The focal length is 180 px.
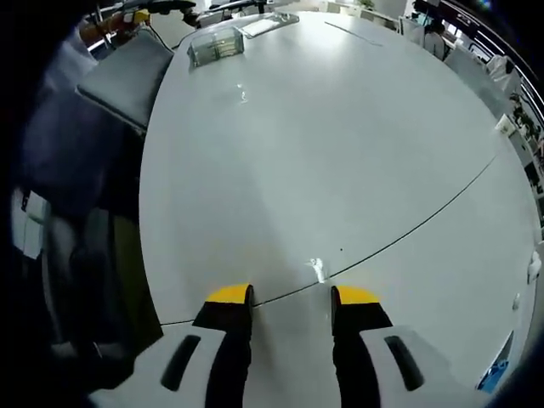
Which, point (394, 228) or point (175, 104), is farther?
point (175, 104)

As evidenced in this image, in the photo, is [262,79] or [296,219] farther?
[262,79]

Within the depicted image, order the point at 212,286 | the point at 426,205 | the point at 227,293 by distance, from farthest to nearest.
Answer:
the point at 426,205 → the point at 212,286 → the point at 227,293

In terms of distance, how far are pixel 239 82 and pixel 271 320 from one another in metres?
0.305

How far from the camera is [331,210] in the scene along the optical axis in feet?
0.485

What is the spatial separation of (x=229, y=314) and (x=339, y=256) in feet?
0.306

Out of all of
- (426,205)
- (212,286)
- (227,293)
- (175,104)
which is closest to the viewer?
(227,293)

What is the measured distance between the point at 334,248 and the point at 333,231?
14mm

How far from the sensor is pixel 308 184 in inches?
6.15

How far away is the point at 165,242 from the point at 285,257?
0.371ft

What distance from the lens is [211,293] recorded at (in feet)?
0.409

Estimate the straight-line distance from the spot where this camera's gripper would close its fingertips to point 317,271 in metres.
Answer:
0.015

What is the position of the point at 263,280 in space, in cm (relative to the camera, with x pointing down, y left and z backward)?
(5.6, 1.7, -12.9)

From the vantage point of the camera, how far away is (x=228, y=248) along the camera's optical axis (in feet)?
0.453

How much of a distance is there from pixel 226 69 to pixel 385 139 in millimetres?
292

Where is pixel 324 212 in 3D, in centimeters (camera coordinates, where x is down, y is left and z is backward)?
(0.4, -3.2, -14.7)

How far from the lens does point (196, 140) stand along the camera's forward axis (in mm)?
179

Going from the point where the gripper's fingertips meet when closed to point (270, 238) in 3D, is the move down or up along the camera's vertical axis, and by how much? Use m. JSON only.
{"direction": "up", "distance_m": 0.031}

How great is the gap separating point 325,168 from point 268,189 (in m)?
0.057

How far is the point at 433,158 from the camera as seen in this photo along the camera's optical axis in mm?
170

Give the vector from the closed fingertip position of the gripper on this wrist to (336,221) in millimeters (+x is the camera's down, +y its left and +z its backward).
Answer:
(-44, -31, -17)

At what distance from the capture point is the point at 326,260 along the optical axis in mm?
134

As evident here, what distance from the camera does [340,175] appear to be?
159mm

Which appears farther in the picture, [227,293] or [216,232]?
[216,232]

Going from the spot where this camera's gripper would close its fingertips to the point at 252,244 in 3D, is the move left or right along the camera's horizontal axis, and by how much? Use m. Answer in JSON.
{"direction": "left", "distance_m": 0.037}

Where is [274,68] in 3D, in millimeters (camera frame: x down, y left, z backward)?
(-234, 19, -234)

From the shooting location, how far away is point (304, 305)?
122 millimetres
